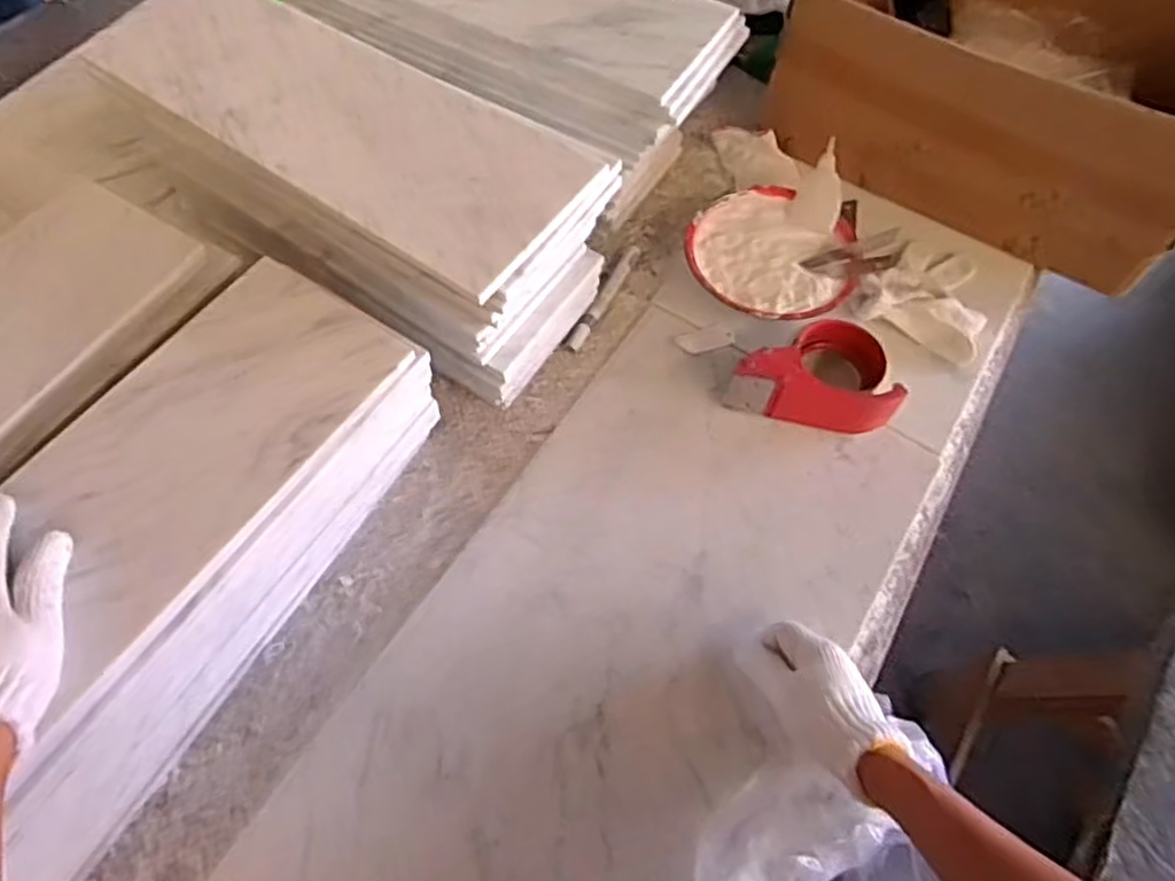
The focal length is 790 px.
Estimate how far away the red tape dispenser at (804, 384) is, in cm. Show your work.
Endpoints: (739, 359), (906, 396)
Real span ~ 15.7 cm
Span in the image = sqrt((906 - 739)**2 + (396 - 359)**2) = 171 px
Depth = focal length * real span / span in the image = 790 * 15.7 / 171 = 72.5 cm
